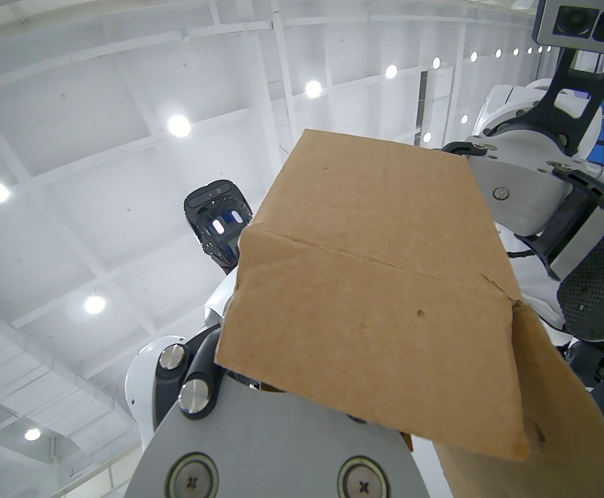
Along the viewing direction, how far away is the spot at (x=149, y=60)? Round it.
2.5 meters
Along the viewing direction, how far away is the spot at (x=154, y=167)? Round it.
3.0 meters
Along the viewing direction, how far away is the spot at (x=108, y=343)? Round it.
4.0 meters
